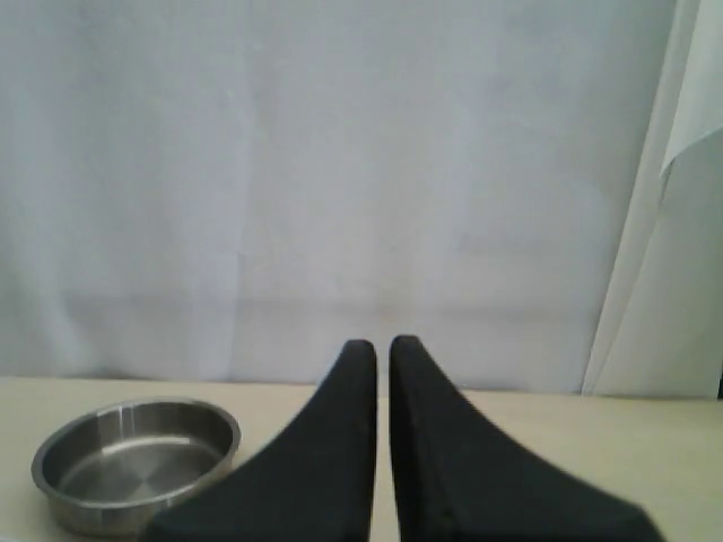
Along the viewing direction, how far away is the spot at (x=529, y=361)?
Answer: It's roughly 74.3 centimeters from the lens.
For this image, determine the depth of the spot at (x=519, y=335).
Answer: Roughly 73.3 centimeters from the viewpoint.
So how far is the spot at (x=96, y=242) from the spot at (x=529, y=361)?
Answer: I get 57.9 centimeters.
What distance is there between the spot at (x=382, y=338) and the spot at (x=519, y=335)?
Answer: Roughly 17.9 centimeters in a straight line.
